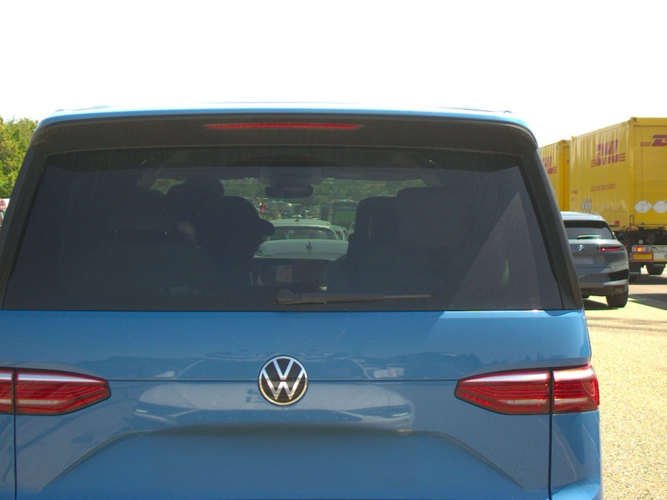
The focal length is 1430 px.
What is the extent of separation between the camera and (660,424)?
10812 millimetres

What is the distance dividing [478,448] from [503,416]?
4.3 inches

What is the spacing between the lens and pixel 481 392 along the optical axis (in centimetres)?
378

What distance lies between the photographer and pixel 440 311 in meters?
3.80

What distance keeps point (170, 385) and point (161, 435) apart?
134 mm

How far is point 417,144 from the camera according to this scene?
387 cm

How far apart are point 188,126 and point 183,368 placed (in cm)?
65

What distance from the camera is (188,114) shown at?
427 centimetres

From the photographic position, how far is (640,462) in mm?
9095

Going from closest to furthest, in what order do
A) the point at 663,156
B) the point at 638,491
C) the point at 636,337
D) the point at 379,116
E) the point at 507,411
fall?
the point at 507,411, the point at 379,116, the point at 638,491, the point at 636,337, the point at 663,156

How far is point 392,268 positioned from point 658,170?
1257 inches

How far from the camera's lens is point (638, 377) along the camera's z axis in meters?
14.0

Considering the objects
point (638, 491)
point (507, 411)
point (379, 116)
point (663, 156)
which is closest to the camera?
point (507, 411)

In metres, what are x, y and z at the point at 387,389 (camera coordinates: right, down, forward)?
(0.14, 0.36, 3.74)

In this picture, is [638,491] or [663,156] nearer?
[638,491]

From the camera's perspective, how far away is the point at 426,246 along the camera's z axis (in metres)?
3.92

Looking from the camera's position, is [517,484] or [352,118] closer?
[517,484]

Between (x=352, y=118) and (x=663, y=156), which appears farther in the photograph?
(x=663, y=156)

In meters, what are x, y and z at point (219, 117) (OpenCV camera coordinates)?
(-0.36, -0.41, 4.47)

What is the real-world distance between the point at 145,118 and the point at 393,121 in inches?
31.2

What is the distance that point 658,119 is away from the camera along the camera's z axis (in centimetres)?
3483

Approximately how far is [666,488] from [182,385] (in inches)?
203

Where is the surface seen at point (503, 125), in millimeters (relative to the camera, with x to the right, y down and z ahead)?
(514, -373, 4315)
